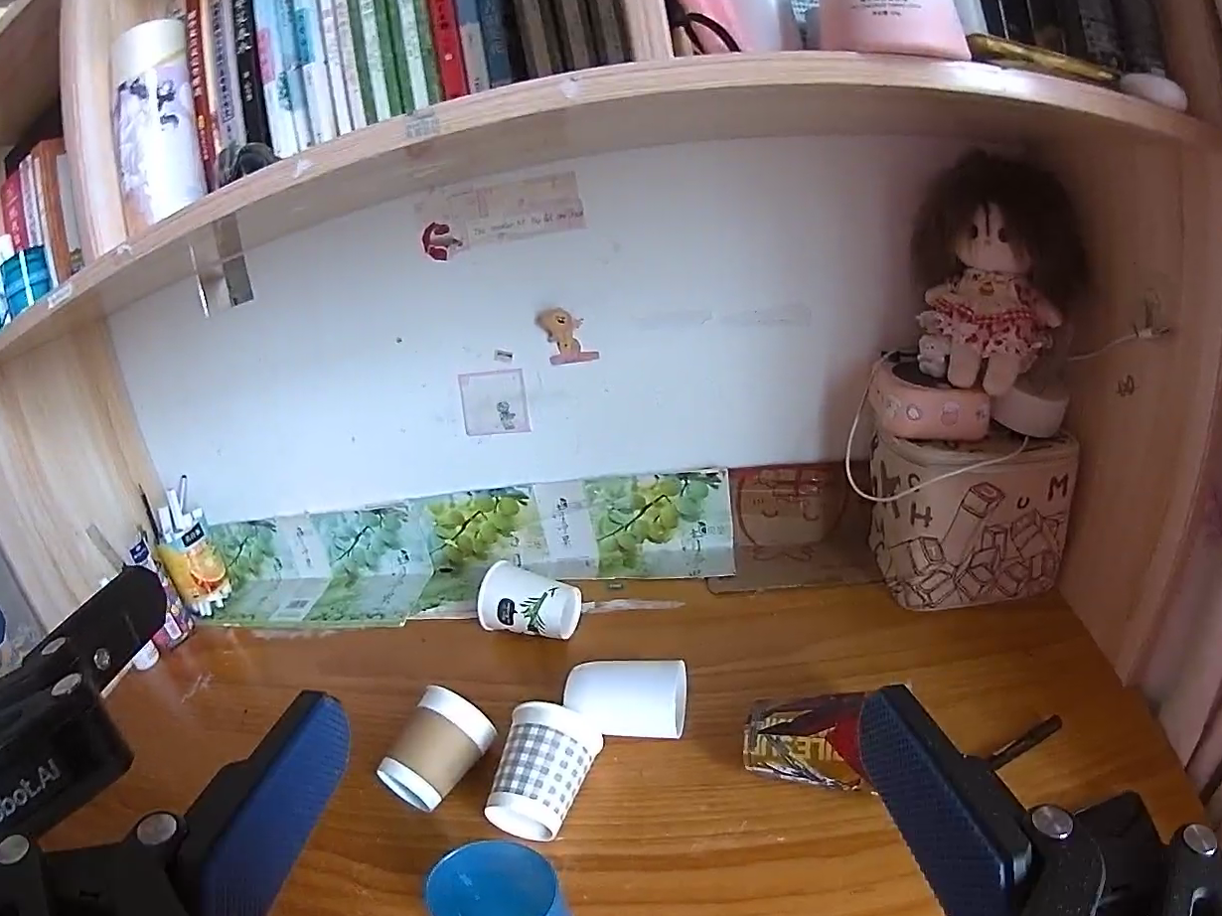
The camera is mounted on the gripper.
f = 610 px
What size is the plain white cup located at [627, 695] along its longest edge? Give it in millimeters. Around 97 millimeters
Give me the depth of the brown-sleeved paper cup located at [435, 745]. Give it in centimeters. Around 42.3 centimeters
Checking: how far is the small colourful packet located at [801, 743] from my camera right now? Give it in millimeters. Around 373 millimeters
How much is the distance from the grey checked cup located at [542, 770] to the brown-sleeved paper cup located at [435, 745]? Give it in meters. Around 0.091 meters
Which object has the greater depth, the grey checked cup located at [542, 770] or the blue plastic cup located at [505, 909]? The grey checked cup
